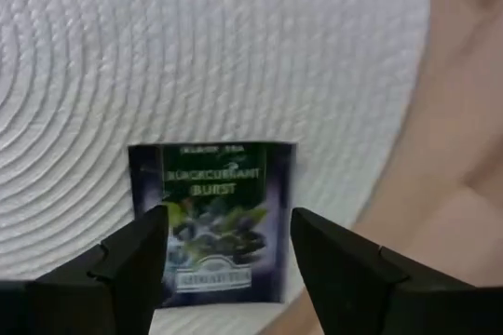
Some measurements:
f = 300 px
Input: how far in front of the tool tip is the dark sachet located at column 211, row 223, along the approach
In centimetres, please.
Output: 1.6 cm
